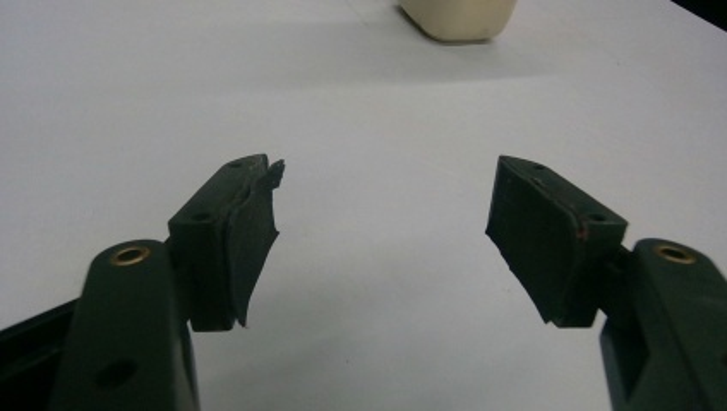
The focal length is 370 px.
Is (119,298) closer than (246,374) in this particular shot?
Yes

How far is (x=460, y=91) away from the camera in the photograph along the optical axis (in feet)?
0.851

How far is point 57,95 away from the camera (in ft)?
0.582

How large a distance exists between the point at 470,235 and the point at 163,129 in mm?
156

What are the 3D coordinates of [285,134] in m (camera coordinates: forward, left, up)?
(0.193, 0.040, 0.037)

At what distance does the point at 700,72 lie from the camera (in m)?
0.383

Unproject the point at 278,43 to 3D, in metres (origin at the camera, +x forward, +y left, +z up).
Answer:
(0.250, 0.056, 0.109)

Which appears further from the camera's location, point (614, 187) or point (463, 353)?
point (614, 187)

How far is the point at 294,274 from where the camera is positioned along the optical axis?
0.144 metres

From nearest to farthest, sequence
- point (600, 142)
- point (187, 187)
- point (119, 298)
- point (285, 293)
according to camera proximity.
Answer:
point (119, 298)
point (285, 293)
point (187, 187)
point (600, 142)

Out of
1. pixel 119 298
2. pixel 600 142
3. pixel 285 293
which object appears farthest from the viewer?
pixel 600 142

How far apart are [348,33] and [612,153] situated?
0.206 metres

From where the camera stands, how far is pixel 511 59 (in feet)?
1.026

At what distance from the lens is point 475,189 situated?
0.648 ft

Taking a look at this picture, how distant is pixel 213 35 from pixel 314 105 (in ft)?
0.298

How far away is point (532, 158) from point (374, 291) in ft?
0.466

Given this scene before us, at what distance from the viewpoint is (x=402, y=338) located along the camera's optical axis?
136mm

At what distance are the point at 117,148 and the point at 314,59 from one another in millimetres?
134

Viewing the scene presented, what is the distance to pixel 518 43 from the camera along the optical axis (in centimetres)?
33.7

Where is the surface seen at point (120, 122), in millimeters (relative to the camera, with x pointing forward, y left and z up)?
(175, 114, 39)

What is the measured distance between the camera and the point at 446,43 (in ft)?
0.996

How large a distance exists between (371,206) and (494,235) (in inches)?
2.90

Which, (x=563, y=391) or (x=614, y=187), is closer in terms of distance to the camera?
(x=563, y=391)
